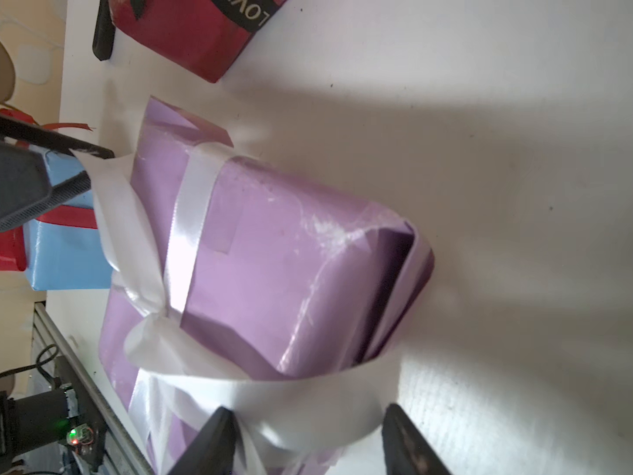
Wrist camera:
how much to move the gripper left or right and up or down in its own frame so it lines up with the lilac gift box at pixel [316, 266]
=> It's 3 millimeters to the right and 47 millimeters up in the gripper's frame.
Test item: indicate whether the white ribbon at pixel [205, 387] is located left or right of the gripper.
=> Looks like left.
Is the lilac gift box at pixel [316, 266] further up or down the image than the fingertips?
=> The lilac gift box at pixel [316, 266] is further up in the image.
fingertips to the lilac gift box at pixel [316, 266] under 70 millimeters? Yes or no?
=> yes
